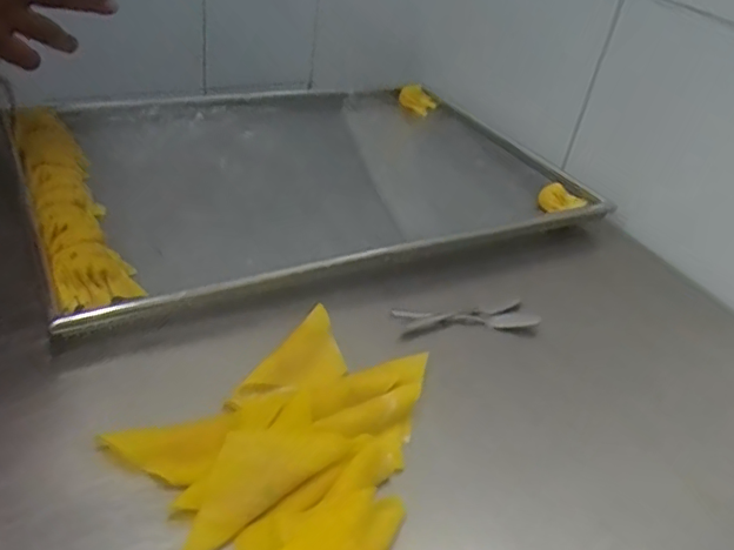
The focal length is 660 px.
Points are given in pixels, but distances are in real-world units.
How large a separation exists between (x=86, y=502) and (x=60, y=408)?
0.292 feet

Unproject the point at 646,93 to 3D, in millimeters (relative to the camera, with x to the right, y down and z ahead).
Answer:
(318, -208, 773)

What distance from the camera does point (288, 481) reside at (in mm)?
415

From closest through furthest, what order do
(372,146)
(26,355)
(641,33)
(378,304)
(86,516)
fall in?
(86,516)
(26,355)
(378,304)
(641,33)
(372,146)

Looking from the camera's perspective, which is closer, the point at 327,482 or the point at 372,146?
the point at 327,482

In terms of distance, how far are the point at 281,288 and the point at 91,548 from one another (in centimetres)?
26.1

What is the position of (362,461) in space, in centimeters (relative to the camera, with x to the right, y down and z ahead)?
(-0.3, 12.5, 44.0)

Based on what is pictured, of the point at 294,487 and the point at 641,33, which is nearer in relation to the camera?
the point at 294,487

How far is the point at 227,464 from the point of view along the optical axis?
1.368 feet

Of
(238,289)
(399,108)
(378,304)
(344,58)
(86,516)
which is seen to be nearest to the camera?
(86,516)

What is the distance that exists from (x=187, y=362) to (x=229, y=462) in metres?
0.146

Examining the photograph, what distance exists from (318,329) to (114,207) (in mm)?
272

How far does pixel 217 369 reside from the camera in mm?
551

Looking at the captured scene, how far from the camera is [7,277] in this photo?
63.1 centimetres

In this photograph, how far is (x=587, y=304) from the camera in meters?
0.678

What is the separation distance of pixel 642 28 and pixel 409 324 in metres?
0.444

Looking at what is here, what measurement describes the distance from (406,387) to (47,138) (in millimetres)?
477

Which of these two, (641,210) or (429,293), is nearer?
(429,293)

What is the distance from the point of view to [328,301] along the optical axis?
0.593 metres

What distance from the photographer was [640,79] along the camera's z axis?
0.771 meters

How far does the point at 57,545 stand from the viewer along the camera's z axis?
38.5 centimetres

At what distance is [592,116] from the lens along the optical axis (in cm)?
82.2

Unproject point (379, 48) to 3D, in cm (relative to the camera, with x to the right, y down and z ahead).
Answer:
(2.8, -53.6, 155.9)
